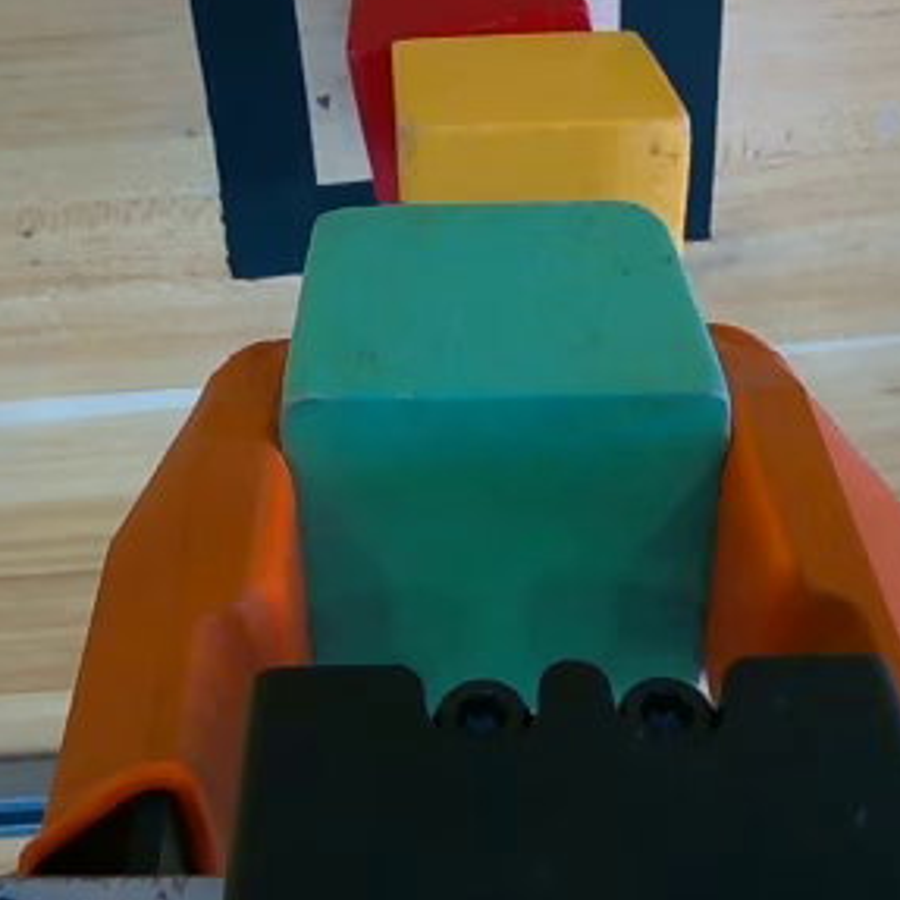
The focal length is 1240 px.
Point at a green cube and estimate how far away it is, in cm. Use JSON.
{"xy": [500, 434], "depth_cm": 11.3}
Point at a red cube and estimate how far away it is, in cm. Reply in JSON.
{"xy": [450, 14], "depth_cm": 21.3}
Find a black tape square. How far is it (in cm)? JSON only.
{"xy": [224, 20], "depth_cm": 23.7}
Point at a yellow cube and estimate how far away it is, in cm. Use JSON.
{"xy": [537, 127], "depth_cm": 15.9}
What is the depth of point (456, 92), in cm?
16.8
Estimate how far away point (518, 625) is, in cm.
12.3
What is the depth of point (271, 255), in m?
0.26
